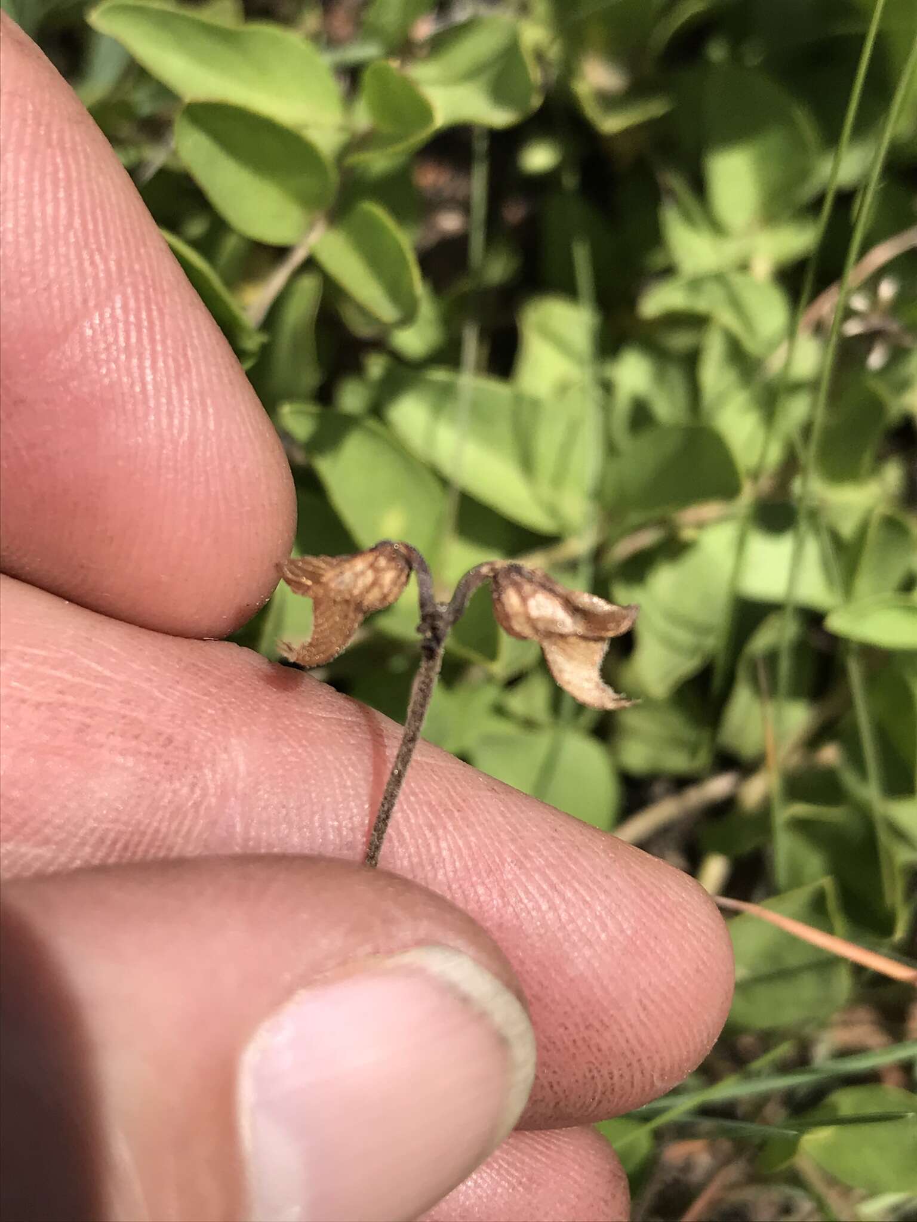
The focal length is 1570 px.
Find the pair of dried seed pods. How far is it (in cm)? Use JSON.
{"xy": [514, 611], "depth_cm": 9.5}
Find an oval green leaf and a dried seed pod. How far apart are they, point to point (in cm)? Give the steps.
Oval green leaf: pixel (474, 439), depth ≈ 12.9 cm
Dried seed pod: pixel (563, 629), depth ≈ 9.6 cm
Offset across the image ≈ 1.6 cm
Depth offset = 12.9 - 9.6 = 3.3 cm
Distance = √(offset across the image² + depth offset²) = √(1.6² + 3.3²) = 3.7 cm
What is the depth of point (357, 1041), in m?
0.09
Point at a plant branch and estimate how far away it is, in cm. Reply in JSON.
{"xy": [423, 678], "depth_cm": 9.3}
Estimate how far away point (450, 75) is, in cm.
12.2
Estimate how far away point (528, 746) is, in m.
0.13
